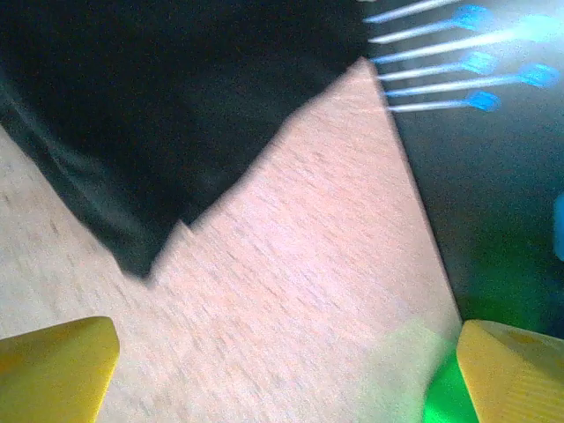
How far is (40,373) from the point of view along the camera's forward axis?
0.067 m

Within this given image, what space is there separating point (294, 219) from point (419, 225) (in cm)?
24.3

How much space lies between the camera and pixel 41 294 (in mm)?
152

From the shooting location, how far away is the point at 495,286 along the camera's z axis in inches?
19.79

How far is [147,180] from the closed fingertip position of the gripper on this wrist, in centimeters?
8.8

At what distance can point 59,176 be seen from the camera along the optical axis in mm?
143

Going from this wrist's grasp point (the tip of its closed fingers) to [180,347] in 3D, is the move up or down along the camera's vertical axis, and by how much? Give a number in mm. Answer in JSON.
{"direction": "down", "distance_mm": 49}

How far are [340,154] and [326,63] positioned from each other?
107 millimetres

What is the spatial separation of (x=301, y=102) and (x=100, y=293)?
14.8 cm

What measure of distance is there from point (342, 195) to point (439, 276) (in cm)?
30.6

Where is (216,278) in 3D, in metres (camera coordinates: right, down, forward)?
(-0.042, 0.043, 0.221)

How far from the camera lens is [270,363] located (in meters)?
0.270

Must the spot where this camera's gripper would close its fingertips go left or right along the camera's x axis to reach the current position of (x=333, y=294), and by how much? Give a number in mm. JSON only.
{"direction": "right", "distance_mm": 47}

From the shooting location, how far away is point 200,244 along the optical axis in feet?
0.684

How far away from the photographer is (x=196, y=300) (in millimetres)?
212

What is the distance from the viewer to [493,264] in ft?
1.523

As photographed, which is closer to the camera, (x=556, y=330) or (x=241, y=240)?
(x=241, y=240)

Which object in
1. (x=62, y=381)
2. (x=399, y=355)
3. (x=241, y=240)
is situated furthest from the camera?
(x=399, y=355)

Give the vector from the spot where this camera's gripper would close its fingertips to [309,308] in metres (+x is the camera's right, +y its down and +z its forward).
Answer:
(0.023, 0.051, 0.205)

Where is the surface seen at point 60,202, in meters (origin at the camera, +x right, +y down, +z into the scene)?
(-0.100, -0.004, 0.153)

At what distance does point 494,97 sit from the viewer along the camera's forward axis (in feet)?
0.946

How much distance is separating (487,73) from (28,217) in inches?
12.85

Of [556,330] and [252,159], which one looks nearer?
[252,159]

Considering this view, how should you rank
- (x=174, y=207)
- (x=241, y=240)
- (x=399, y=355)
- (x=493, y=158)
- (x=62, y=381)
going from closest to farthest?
(x=62, y=381), (x=174, y=207), (x=241, y=240), (x=493, y=158), (x=399, y=355)

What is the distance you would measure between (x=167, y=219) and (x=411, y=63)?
0.865ft

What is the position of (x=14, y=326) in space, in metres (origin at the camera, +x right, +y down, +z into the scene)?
(-0.116, 0.050, 0.147)

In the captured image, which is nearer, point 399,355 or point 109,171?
point 109,171
